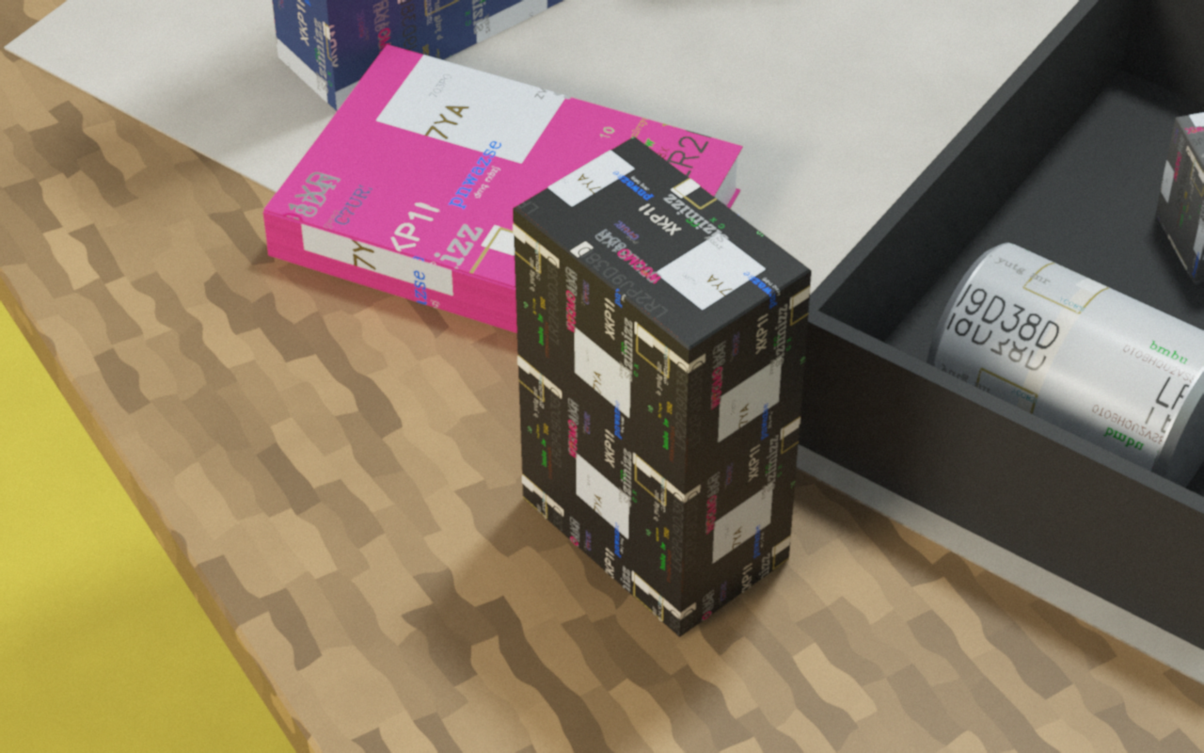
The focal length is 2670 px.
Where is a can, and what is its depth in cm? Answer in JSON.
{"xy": [1078, 359], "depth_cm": 106.9}
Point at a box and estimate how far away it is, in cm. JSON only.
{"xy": [658, 380], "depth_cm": 97.0}
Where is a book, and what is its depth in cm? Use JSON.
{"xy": [452, 180], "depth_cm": 120.4}
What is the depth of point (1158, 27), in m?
1.264
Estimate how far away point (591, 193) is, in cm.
99.6
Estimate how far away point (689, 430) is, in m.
0.975
